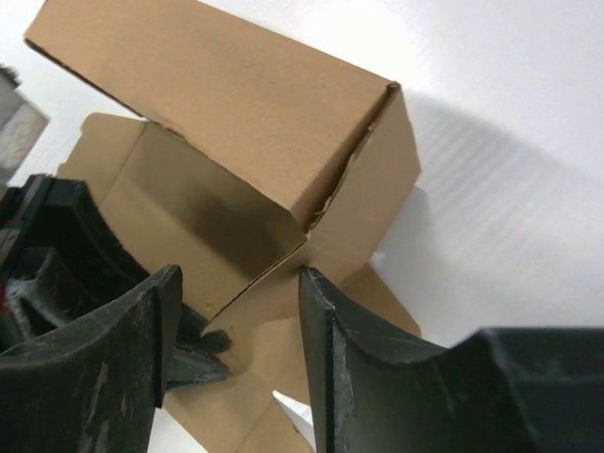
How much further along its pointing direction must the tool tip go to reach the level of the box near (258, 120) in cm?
~2.5 centimetres

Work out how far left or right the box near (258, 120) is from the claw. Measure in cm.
Right by 0.6 centimetres

